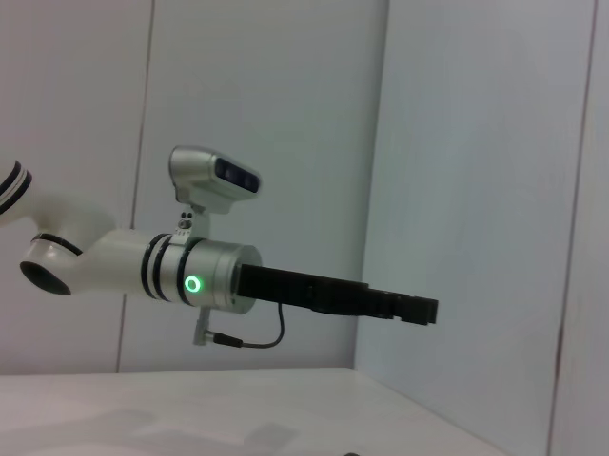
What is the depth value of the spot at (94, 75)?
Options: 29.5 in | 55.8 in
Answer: 29.5 in
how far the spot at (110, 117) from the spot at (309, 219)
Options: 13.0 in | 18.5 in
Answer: 13.0 in
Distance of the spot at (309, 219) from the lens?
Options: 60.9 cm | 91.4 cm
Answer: 91.4 cm
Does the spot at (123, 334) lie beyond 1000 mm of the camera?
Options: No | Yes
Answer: No
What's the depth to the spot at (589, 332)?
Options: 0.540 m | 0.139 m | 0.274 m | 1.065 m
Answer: 0.540 m
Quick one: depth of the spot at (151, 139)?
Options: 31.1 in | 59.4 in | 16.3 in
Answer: 31.1 in
